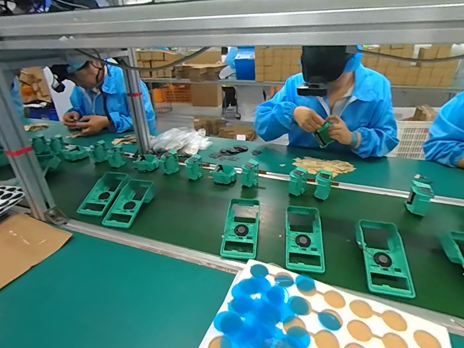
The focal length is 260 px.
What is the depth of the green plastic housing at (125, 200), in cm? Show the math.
Edges: (147, 180), (110, 227)
Real size ≈ 17.3 cm
Size in the image = √((147 - 110)² + (227 - 180)²) = 60 px
Depth = focal length · real size / size in the image = 260 · 17.3 / 60 = 75.0 cm
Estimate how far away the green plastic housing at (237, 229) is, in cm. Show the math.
Edges: (242, 198), (236, 259)
Real size ≈ 15.4 cm
Size in the image = √((242 - 236)² + (259 - 198)²) = 61 px
Depth = focal length · real size / size in the image = 260 · 15.4 / 61 = 65.6 cm
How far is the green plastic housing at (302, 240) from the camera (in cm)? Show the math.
Edges: (305, 206), (305, 272)
Real size ≈ 15.5 cm
Size in the image = 272 - 206 = 66 px
Depth = focal length · real size / size in the image = 260 · 15.5 / 66 = 61.1 cm
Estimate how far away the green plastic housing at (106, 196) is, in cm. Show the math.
Edges: (119, 172), (87, 215)
Real size ≈ 16.6 cm
Size in the image = √((119 - 87)² + (215 - 172)²) = 54 px
Depth = focal length · real size / size in the image = 260 · 16.6 / 54 = 79.9 cm
